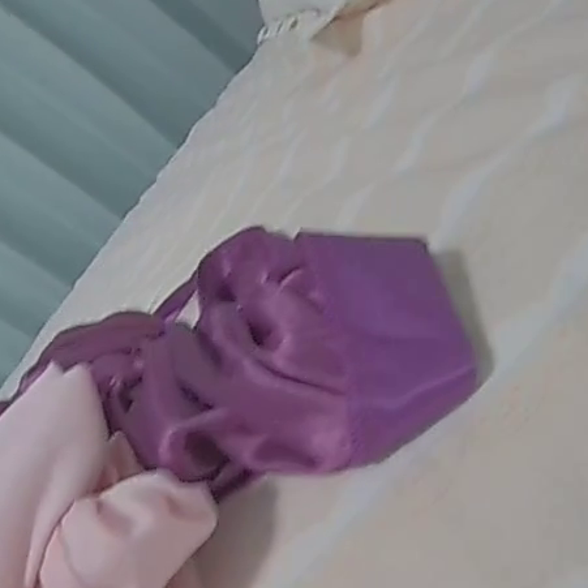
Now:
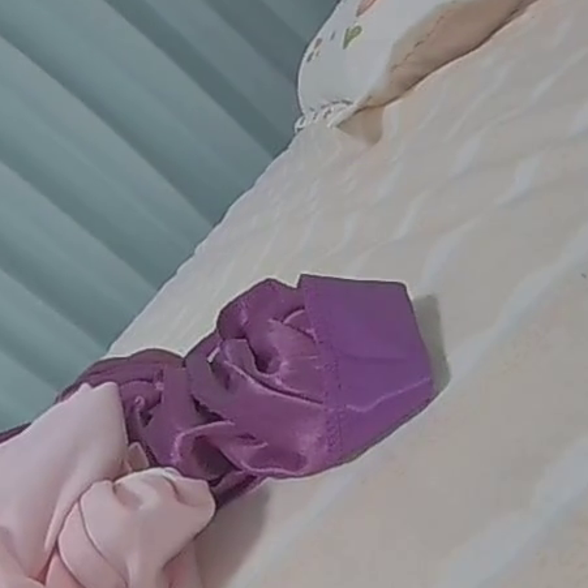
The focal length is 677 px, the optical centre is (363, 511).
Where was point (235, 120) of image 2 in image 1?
[193, 36]
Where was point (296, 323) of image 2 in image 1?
[296, 286]
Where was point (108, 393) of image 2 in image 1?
[81, 380]
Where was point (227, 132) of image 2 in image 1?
[185, 49]
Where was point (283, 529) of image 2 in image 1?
[302, 542]
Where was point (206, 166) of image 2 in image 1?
[165, 85]
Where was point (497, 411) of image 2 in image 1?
[566, 417]
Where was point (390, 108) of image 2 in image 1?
[370, 17]
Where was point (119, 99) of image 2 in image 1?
[68, 21]
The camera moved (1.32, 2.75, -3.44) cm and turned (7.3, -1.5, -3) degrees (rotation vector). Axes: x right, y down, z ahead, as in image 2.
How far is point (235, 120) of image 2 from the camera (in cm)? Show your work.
Match in image 1: (193, 36)
Lens distortion: too large to triangulate
Depth by eye ≈ 133.8 cm
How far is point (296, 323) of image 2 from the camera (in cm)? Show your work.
Match in image 1: (296, 286)
Lens distortion: too large to triangulate
Depth by eye ≈ 26.9 cm
